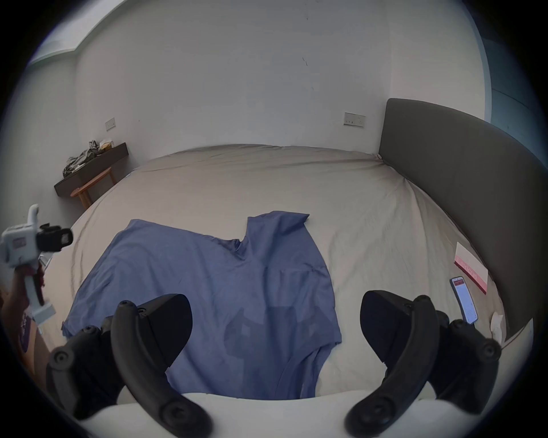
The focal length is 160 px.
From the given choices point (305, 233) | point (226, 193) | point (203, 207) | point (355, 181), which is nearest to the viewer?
point (305, 233)

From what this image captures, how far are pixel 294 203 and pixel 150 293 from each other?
0.487 metres

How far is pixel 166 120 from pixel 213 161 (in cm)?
66.6

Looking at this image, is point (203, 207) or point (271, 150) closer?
point (203, 207)

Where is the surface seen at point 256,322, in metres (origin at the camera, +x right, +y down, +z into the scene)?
(-0.031, 0.182, 0.250)

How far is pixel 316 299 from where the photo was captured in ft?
0.924

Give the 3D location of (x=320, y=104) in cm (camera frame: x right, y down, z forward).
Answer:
(33.1, -81.1, 93.2)

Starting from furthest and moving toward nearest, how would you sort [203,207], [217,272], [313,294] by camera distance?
1. [203,207]
2. [217,272]
3. [313,294]

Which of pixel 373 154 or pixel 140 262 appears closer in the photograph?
pixel 140 262

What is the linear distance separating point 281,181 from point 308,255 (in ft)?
1.266

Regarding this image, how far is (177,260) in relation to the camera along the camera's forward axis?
349mm

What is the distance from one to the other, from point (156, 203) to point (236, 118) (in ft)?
2.721

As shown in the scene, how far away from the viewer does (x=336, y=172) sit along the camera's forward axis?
75.0cm

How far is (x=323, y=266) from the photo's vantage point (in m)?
0.340

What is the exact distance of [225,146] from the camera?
3.621ft

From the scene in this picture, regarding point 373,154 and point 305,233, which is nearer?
point 305,233

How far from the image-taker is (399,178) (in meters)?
0.767

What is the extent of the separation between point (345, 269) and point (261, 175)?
1.756 feet

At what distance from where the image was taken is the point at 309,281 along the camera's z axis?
31.4 centimetres

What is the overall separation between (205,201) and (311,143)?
36.59 inches

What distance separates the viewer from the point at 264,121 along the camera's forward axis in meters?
1.025

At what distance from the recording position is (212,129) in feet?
3.419

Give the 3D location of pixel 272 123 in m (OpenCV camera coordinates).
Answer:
(-0.008, -0.686, 1.036)
